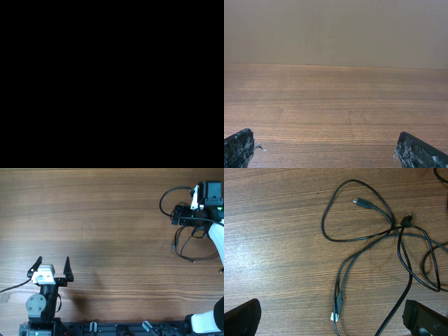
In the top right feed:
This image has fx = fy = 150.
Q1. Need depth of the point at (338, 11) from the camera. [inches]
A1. Approximately 20.9 in.

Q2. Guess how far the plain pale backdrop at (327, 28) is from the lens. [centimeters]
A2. It's 55.8 cm away.

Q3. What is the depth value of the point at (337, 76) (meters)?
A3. Its depth is about 0.547 m.

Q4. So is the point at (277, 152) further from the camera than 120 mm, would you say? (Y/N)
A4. Y

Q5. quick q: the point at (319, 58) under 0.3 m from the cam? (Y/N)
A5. N

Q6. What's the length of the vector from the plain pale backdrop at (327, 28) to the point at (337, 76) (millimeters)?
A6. My estimate is 182 mm.

